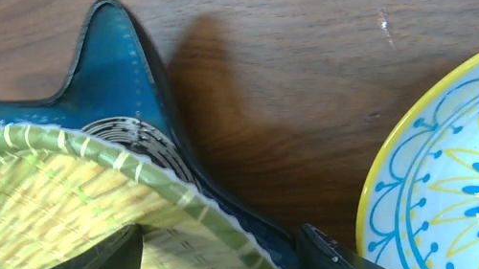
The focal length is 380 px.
The range from the camera to the blue star plate at [439, 211] is 14.2 cm.
To be in line with the blue star plate at [439, 211], the fingertips should slide 8.5 cm right.
